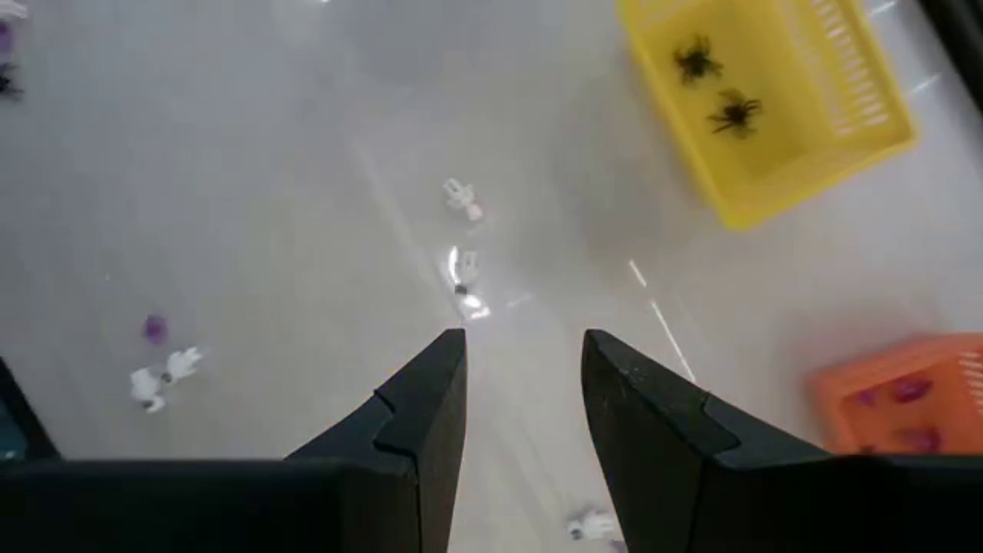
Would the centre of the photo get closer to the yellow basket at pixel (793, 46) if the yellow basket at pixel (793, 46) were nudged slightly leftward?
yes

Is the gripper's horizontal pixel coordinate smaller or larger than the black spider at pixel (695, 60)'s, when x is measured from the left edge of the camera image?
smaller

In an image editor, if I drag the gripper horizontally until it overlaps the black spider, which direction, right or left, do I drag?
right

